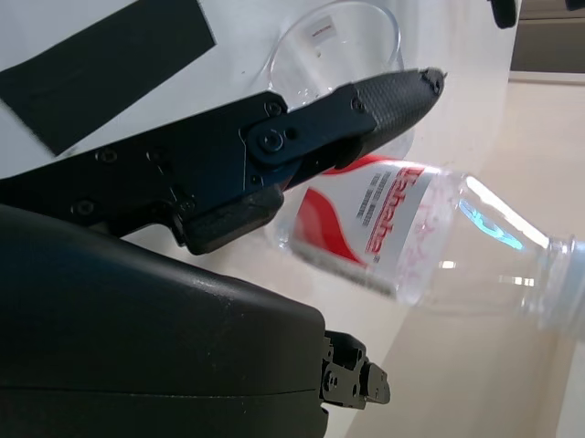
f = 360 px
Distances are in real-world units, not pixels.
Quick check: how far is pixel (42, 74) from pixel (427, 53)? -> 367 mm
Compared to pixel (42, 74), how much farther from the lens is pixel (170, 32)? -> 31 mm
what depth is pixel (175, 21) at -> 154 mm
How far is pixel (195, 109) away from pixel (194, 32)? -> 34 mm
